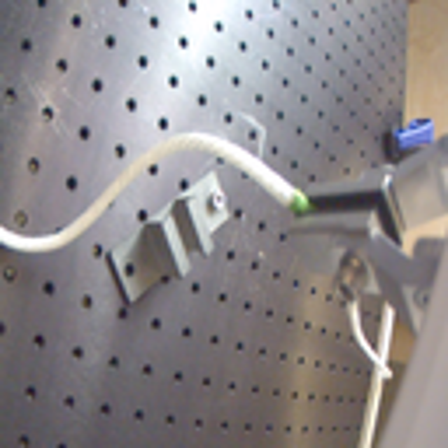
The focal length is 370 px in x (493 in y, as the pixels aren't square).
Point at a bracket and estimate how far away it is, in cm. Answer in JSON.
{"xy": [159, 250], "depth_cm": 22.7}
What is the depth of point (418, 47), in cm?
103.4
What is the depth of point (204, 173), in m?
0.262
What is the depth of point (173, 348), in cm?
24.8
